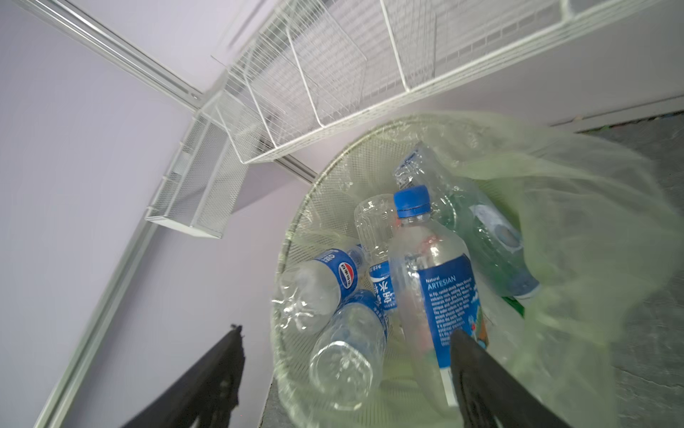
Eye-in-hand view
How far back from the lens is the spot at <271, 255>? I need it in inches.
28.2 inches
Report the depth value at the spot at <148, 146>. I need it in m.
0.525 meters
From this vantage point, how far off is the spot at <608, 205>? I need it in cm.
11.7 centimeters
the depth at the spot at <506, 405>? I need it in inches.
2.4 inches
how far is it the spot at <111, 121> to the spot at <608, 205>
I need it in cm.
72.8 centimeters
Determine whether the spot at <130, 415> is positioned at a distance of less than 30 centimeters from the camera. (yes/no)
No
